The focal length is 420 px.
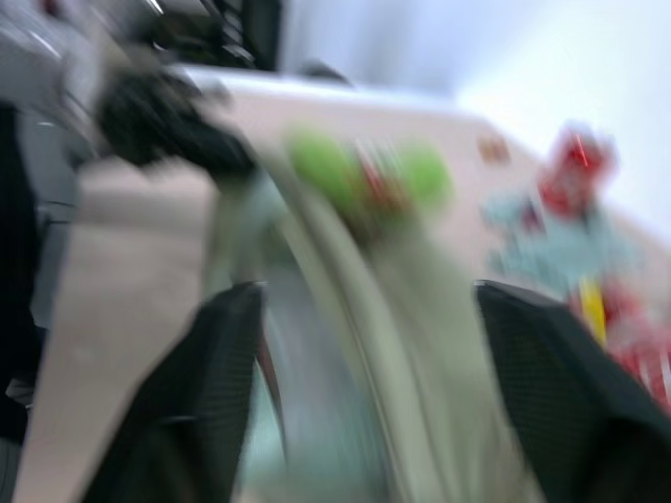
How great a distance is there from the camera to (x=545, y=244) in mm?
461

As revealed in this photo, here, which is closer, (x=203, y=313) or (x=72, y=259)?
(x=203, y=313)

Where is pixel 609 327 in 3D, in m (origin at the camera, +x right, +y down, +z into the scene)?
(0.243, 0.067, 0.357)

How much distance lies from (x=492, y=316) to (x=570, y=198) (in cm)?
43.1

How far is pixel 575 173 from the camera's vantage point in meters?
0.440

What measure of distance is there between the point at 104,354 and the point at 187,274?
97 millimetres

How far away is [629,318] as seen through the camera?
1.159ft

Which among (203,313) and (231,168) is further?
(231,168)

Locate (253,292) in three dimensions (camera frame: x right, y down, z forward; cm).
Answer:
(-1.8, 1.0, 9.5)

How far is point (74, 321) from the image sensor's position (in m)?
0.296

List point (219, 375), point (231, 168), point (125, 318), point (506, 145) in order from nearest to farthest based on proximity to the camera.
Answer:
1. point (219, 375)
2. point (231, 168)
3. point (125, 318)
4. point (506, 145)

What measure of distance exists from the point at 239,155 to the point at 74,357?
18.1cm

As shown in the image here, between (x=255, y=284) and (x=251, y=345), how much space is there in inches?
0.78

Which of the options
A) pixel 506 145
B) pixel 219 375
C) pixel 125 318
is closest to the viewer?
pixel 219 375

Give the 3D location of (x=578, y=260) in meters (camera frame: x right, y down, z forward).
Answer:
(0.267, 0.010, 0.444)

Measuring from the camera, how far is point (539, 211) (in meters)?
0.478

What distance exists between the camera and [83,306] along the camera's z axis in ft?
1.009

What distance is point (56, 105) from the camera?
24.6cm

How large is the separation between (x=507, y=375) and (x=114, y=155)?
0.815 feet

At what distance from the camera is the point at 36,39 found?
23.4 cm

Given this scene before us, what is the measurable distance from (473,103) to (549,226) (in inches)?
23.17

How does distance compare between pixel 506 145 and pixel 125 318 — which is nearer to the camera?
pixel 125 318

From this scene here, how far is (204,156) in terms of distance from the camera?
0.226m
